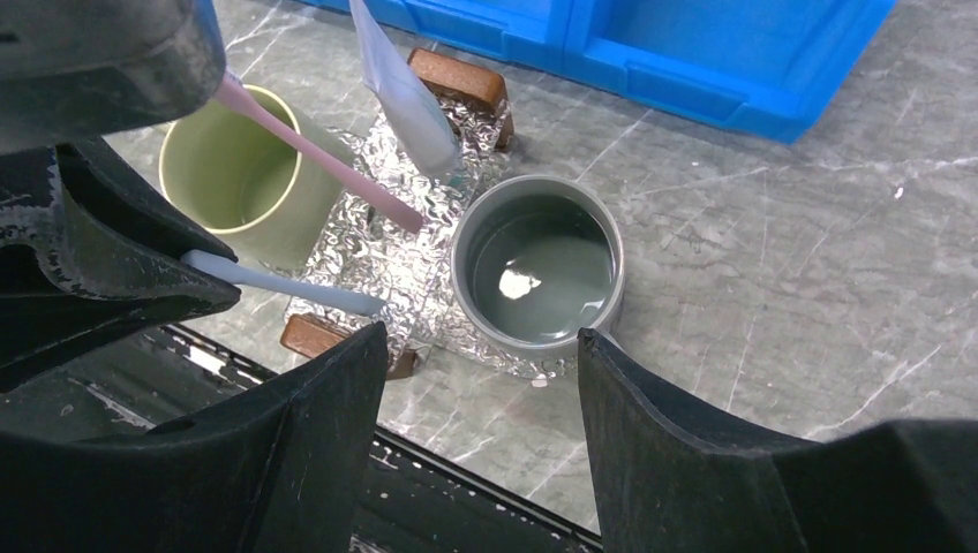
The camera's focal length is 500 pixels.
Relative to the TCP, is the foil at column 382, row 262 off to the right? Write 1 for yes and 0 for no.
0
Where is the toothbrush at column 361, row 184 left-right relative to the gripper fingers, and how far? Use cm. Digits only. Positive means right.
-6.7
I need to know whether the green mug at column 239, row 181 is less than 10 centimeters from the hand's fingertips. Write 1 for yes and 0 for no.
0
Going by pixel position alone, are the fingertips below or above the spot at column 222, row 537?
above
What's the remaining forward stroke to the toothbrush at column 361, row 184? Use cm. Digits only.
12.4
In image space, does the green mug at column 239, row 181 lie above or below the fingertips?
above
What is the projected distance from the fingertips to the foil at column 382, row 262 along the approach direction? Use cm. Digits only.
11.0
